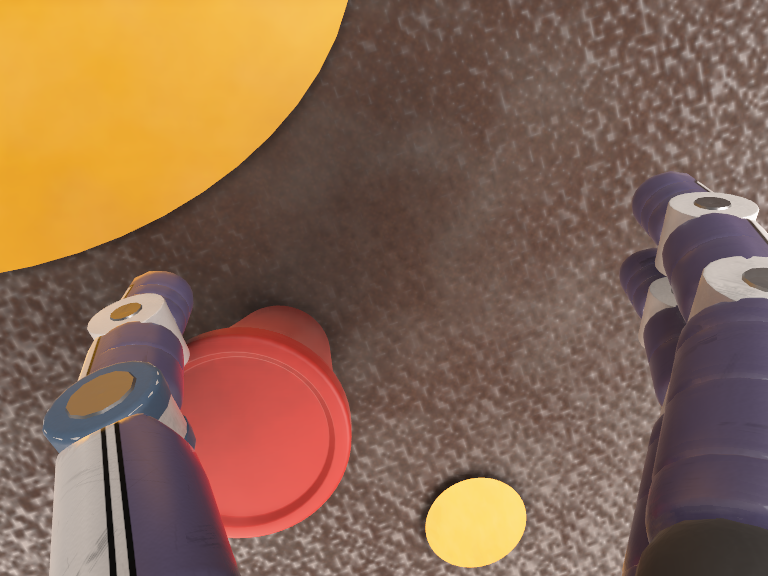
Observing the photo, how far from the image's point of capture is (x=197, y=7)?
0.172 metres

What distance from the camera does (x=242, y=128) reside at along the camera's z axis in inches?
7.17

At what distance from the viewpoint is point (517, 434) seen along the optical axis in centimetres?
22.6

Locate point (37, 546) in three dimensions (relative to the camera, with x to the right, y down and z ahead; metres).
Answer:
(-0.178, 0.133, 0.216)

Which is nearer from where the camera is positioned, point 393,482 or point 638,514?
point 638,514

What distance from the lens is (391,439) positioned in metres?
0.220

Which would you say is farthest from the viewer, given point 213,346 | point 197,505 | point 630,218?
point 630,218

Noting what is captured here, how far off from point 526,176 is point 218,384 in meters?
0.160

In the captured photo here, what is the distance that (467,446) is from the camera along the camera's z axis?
22.5cm

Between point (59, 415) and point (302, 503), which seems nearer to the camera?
point (59, 415)

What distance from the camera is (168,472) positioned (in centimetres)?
6.5

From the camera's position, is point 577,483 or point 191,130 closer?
point 191,130

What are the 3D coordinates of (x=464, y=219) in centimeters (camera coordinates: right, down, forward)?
(3.8, -3.3, 20.1)

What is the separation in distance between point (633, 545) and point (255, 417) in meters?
0.101

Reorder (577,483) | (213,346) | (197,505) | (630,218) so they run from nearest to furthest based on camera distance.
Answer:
(197,505)
(213,346)
(630,218)
(577,483)

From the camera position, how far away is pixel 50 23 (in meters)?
0.169

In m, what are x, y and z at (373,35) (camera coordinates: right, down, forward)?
(-0.005, -0.109, 0.182)

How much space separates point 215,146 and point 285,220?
43 millimetres

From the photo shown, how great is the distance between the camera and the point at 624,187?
20.4 cm

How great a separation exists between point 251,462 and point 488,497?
14.8 cm

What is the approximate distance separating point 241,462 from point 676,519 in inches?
4.71

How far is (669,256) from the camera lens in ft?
0.292

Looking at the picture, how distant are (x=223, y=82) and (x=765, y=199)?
0.265 m
